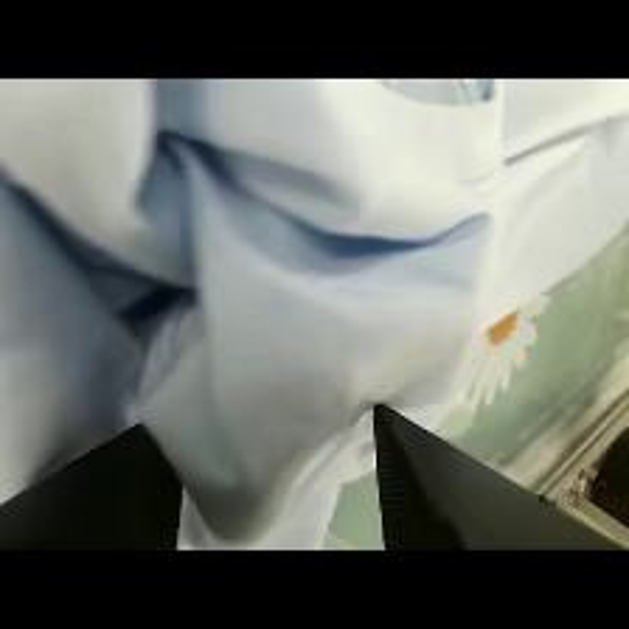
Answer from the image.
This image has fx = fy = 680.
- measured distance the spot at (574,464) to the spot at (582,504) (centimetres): 3.7
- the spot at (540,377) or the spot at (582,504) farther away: spot at (582,504)
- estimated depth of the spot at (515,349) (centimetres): 41.6
